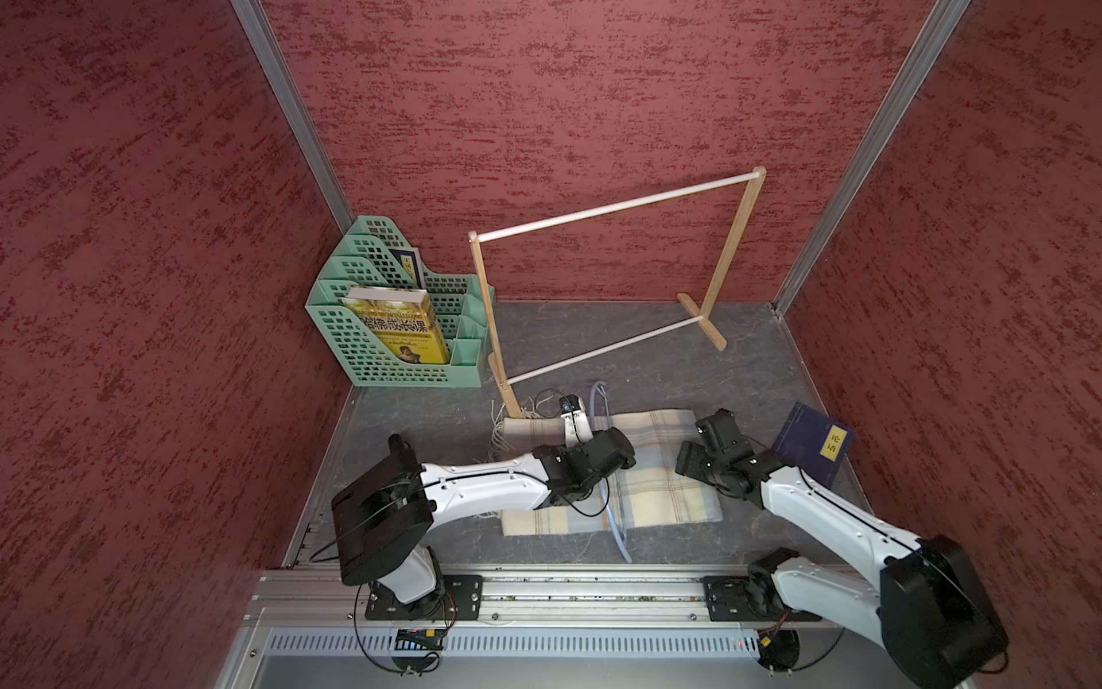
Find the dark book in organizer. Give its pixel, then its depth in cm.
(410, 257), 110.2 cm
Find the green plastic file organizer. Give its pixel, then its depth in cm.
(390, 321), 90.1 cm
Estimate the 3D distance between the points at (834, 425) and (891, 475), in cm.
14.7
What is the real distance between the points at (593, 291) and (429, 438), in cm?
61.3
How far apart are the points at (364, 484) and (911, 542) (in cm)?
60.3
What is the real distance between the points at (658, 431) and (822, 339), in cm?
52.9
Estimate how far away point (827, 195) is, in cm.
101.0
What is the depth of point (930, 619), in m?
0.405
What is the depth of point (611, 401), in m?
1.027
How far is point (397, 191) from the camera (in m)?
0.988
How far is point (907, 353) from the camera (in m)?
0.817
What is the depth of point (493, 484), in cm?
51.5
